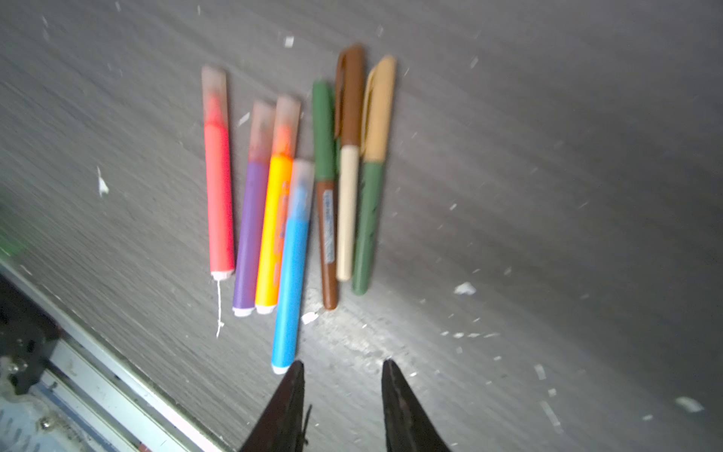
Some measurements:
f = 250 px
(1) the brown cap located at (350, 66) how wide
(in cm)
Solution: 1.7 centimetres
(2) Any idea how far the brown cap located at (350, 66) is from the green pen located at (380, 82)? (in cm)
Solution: 2.1 centimetres
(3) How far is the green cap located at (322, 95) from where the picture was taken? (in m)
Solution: 0.159 metres
